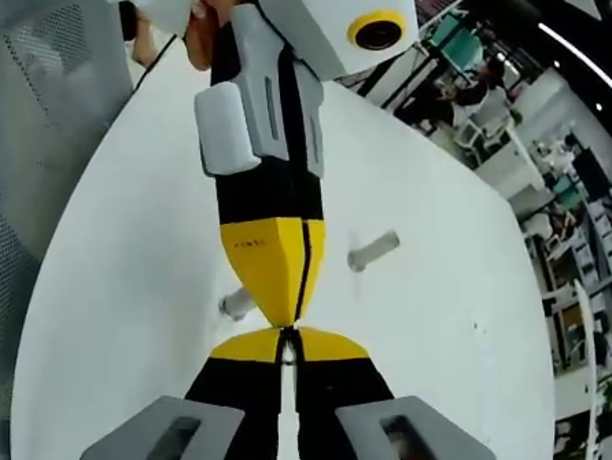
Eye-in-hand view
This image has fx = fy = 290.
1. Which is closer to where the photo was taken from, the spot at (469, 242) or the spot at (232, 272)?
A) the spot at (232, 272)
B) the spot at (469, 242)
A
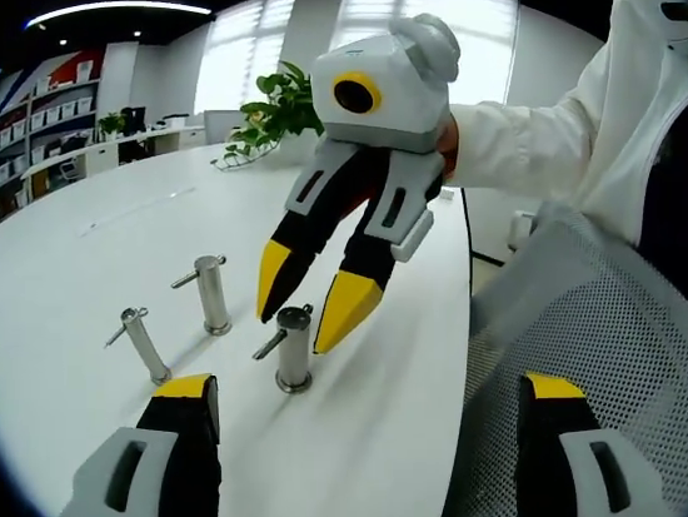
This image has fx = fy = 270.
2. Which is closer to where the photo was taken from, the spot at (243, 468) or the spot at (508, 362)?
A) the spot at (508, 362)
B) the spot at (243, 468)
B
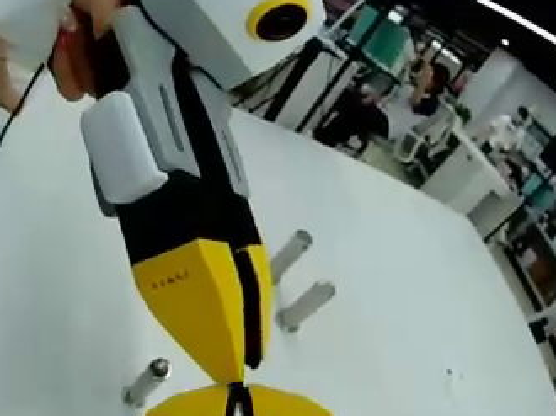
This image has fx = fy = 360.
3. Which is closer to where the photo was taken from, the spot at (329, 133) or the spot at (10, 376)?
A) the spot at (10, 376)
B) the spot at (329, 133)
A
